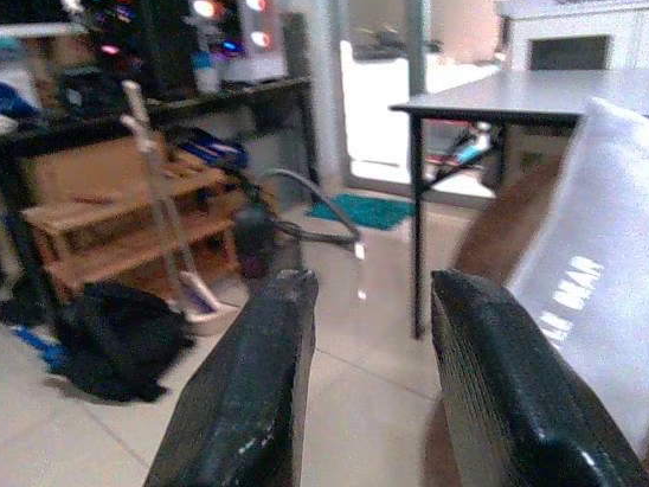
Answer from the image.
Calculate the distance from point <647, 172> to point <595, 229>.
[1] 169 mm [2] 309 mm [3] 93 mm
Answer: 3
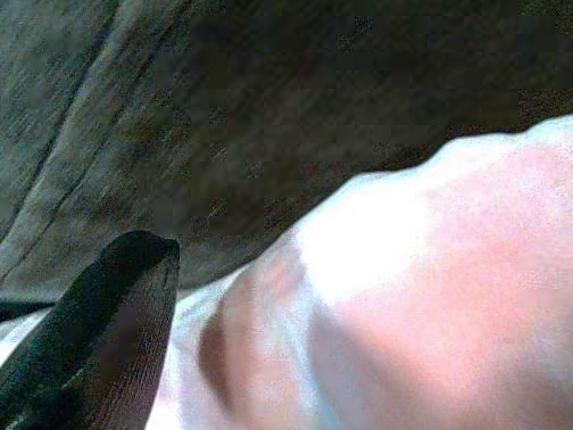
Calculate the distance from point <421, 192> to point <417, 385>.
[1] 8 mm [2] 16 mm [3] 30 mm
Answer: 3
